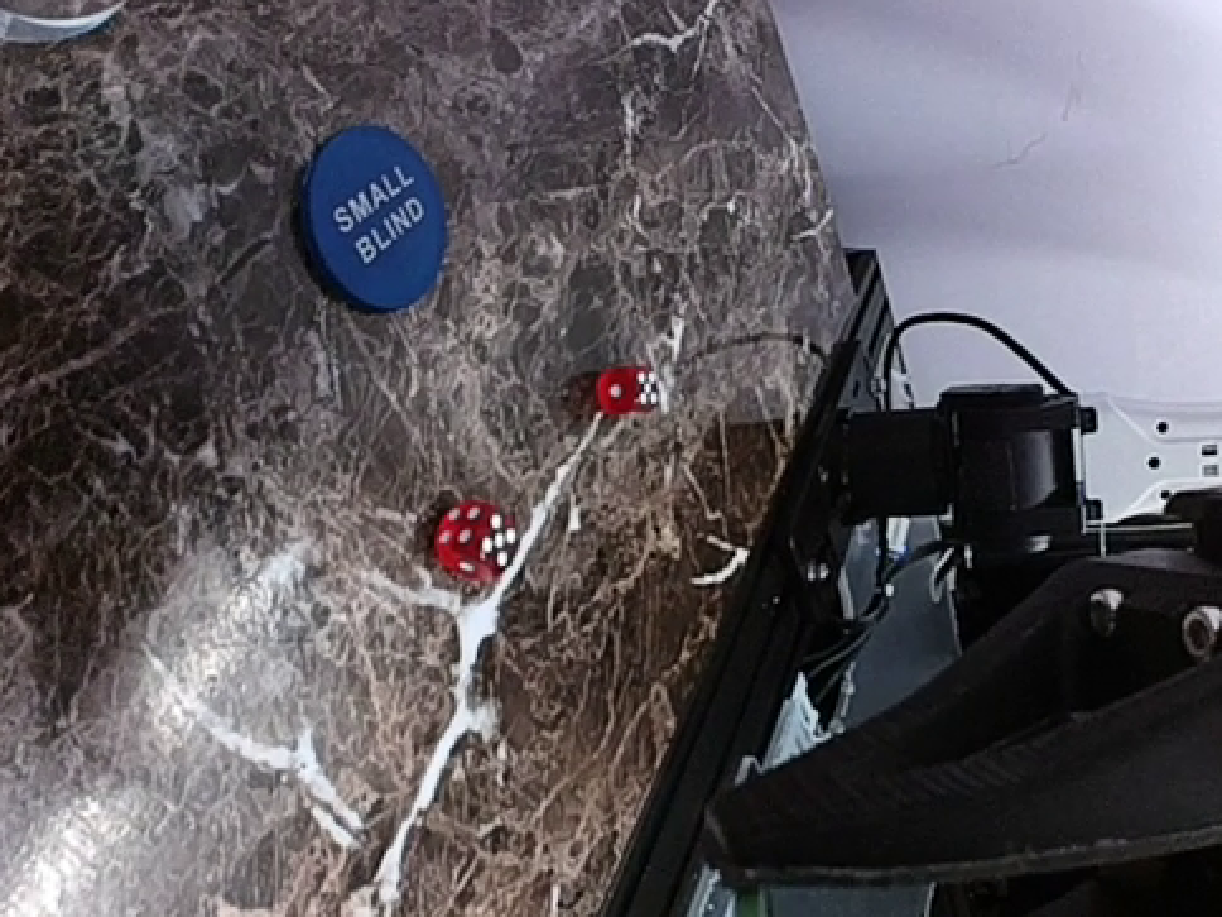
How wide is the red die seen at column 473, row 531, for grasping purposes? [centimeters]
2.1 cm
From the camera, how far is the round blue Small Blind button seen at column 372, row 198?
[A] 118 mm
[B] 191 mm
[B]
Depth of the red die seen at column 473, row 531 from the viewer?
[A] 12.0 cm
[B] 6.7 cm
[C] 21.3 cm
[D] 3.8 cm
[C]
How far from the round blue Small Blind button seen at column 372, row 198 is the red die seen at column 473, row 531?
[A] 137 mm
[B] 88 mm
[B]
